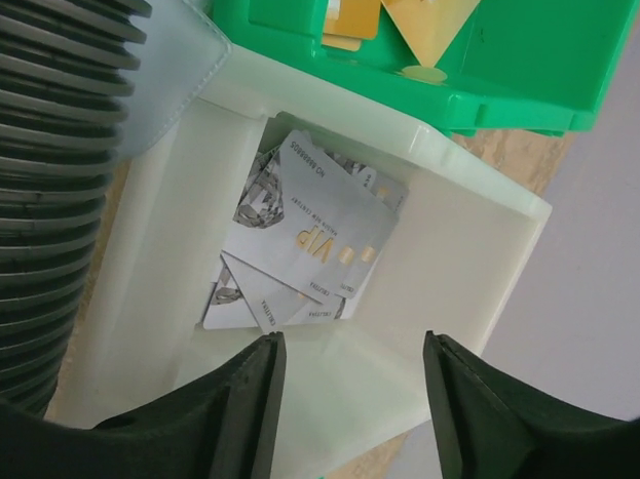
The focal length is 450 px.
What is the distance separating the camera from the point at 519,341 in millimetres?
428

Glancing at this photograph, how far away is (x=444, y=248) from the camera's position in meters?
0.240

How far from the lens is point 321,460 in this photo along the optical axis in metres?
0.150

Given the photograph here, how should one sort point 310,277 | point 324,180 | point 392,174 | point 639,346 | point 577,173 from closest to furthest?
point 324,180, point 310,277, point 392,174, point 639,346, point 577,173

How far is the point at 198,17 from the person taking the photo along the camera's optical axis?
114mm

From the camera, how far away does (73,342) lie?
135mm

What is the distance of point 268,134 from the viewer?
6.84 inches

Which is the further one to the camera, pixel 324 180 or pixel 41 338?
pixel 324 180

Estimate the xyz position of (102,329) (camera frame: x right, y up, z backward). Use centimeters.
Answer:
(-6.1, -2.5, -13.0)

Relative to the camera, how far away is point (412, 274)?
0.252 meters

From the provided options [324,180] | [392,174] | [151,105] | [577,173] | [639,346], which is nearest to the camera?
[151,105]

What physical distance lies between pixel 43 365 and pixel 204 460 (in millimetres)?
44

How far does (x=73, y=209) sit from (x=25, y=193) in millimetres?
11

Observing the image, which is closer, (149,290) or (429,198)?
(149,290)

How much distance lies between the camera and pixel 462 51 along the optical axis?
0.235m

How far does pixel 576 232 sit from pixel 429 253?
271mm

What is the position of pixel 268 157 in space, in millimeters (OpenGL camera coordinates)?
(-19, 31, -174)

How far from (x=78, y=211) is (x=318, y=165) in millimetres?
118

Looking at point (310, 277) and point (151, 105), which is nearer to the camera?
point (151, 105)

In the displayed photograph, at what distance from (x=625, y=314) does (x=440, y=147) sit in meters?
0.375

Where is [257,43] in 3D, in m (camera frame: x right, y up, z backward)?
(-0.016, 0.051, -0.119)

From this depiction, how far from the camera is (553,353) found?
408mm

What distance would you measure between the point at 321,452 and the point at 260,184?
0.100 meters
